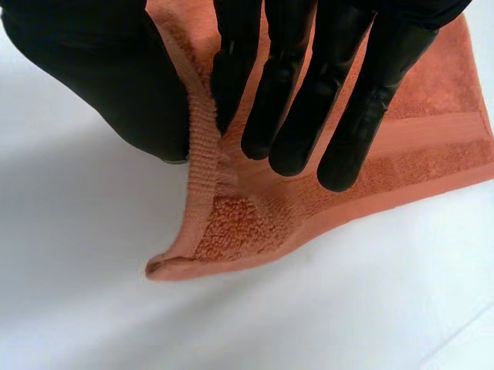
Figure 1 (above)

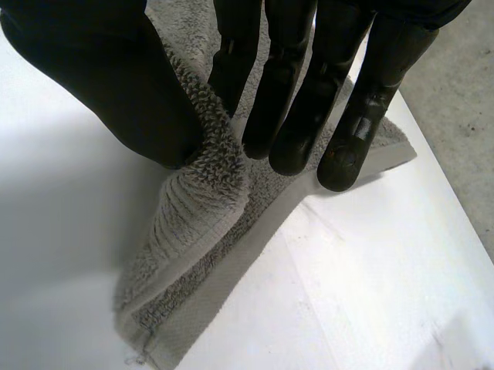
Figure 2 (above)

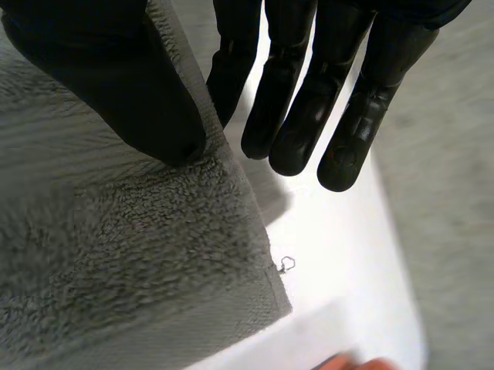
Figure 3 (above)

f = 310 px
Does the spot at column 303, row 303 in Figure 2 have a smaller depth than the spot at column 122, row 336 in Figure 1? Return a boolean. false
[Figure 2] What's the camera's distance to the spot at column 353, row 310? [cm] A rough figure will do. approximately 24 cm
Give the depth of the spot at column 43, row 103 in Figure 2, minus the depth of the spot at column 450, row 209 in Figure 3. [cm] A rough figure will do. -39 cm
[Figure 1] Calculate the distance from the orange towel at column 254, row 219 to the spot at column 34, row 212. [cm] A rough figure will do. approximately 12 cm
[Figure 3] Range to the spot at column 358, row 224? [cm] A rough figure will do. approximately 47 cm
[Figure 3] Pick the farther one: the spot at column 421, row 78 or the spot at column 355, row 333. the spot at column 421, row 78
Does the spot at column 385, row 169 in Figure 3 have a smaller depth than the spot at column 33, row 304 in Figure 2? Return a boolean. false
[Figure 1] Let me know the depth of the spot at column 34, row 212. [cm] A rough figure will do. approximately 16 cm
